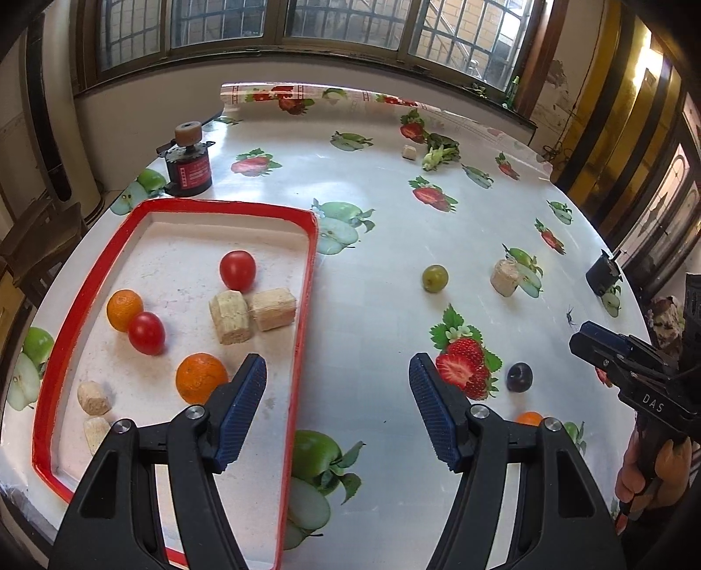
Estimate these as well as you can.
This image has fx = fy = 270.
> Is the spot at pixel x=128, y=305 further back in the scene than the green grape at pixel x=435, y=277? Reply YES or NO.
NO
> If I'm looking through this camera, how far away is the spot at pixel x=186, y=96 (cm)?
99.2 centimetres
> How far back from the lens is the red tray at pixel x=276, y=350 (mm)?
195 millimetres
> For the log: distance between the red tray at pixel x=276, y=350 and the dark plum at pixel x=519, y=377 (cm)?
20.9 centimetres
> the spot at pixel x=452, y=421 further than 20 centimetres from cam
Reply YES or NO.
NO
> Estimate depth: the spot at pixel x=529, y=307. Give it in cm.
26.8 centimetres
